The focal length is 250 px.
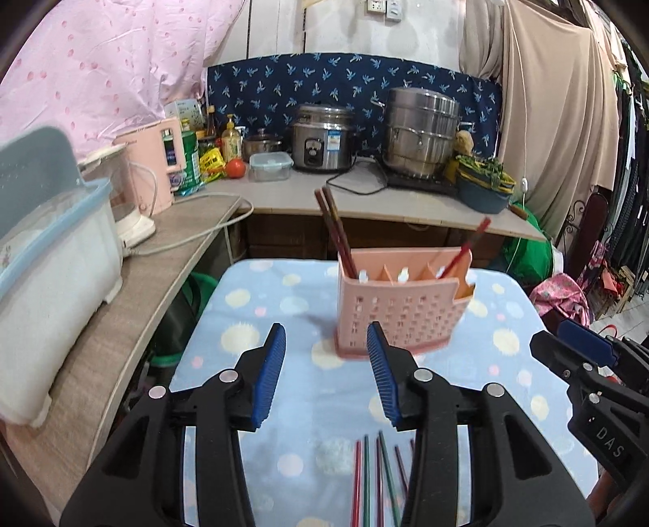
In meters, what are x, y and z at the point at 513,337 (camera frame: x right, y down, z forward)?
(0.348, 0.138, 0.351)

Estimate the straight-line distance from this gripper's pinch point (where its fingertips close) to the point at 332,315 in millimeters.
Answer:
281

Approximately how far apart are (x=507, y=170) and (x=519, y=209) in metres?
0.291

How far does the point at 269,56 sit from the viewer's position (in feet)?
2.690

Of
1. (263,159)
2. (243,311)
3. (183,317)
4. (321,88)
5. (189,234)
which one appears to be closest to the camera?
(243,311)

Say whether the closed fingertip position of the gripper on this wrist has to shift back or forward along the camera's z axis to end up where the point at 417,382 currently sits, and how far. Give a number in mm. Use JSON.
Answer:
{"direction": "back", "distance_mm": 59}

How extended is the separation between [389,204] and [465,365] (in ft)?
1.686

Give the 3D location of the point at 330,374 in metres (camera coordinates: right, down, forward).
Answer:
(0.007, 0.153, 0.317)

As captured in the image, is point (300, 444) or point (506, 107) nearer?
point (300, 444)

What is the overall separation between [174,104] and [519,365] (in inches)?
52.63

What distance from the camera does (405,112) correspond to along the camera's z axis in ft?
2.266

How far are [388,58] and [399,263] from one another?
1050mm

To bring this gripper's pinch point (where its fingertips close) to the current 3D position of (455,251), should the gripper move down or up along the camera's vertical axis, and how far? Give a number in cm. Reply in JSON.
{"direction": "up", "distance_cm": 5.1}

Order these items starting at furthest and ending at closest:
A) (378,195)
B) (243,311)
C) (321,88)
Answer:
(321,88), (378,195), (243,311)

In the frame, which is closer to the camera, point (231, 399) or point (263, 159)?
point (231, 399)

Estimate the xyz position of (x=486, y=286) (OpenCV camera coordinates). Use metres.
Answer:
(0.358, 0.053, 0.470)

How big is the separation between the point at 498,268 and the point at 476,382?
0.860 m

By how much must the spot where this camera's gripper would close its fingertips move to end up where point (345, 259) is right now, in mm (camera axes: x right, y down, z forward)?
(24, -39, 161)

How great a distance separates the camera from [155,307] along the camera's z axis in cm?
30.8

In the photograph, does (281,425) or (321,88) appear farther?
(321,88)

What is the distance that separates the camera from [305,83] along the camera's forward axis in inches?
35.70

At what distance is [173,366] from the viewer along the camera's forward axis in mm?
470

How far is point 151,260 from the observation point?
1.294ft

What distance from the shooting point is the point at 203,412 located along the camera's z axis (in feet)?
0.186

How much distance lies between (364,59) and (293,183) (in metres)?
0.686

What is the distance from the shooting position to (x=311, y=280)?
0.478m

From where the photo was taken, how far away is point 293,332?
37.6cm
